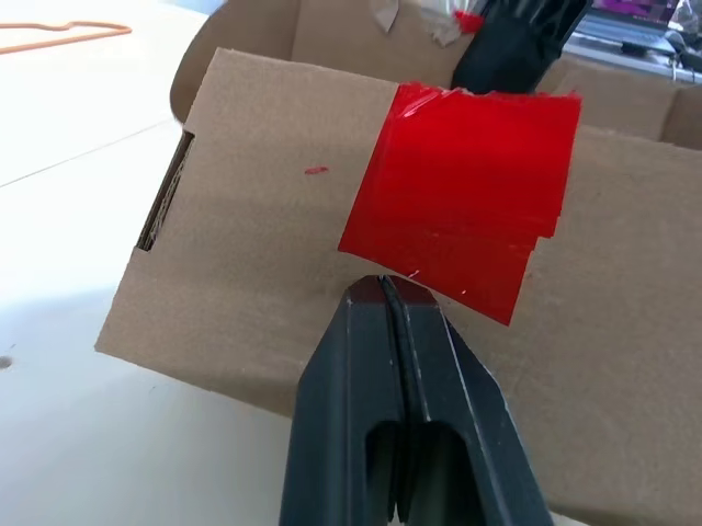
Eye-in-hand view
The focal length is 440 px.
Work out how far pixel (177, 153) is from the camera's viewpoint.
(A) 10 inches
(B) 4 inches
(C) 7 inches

(B) 4 inches

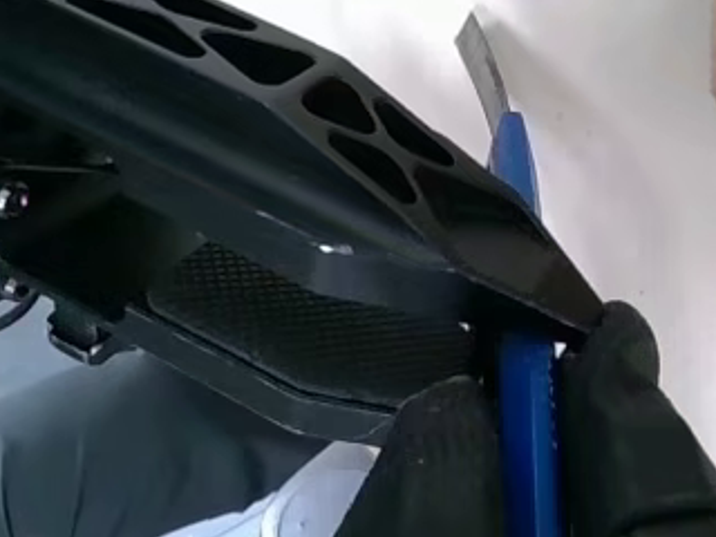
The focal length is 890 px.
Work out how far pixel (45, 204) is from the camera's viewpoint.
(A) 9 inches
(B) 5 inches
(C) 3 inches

(B) 5 inches

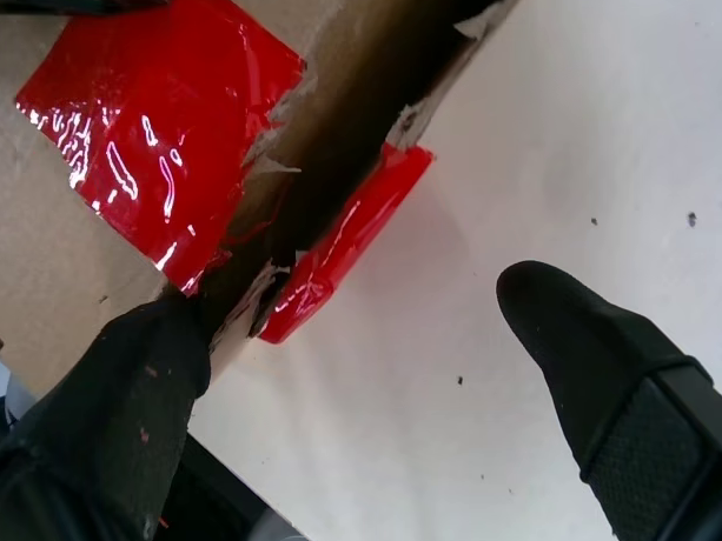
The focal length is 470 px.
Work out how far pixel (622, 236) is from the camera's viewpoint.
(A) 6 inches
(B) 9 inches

(A) 6 inches

